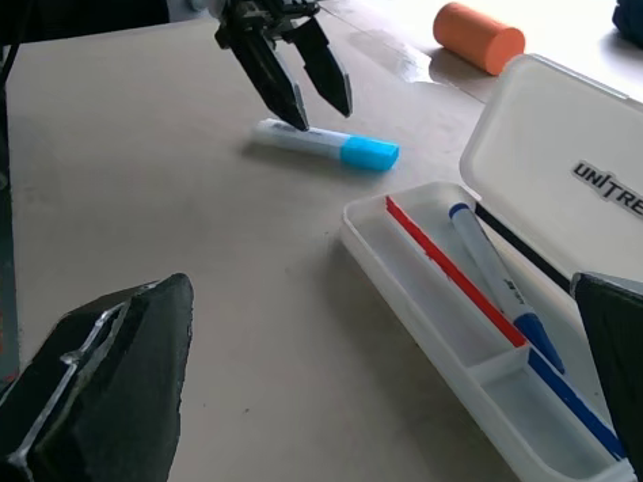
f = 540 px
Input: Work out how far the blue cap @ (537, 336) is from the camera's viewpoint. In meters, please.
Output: ~0.257 m.
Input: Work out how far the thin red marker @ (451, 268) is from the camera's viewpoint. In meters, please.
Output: ~0.290 m.
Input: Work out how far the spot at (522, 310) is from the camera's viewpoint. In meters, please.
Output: ~0.271 m.
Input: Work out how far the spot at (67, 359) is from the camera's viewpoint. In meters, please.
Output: ~0.066 m.
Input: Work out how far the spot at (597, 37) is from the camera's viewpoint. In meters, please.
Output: ~0.600 m.
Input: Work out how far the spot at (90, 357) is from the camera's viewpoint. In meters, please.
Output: ~0.066 m.
